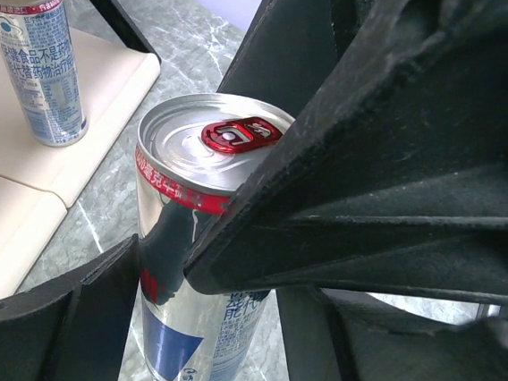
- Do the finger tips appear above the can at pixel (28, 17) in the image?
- No.
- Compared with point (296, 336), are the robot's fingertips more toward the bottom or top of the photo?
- The robot's fingertips are closer to the top edge than point (296, 336).
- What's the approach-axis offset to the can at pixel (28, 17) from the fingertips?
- The axial distance from the jaws to the can at pixel (28, 17) is 16.4 cm.
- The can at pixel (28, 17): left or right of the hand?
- The side of the gripper that the can at pixel (28, 17) is on is the left.
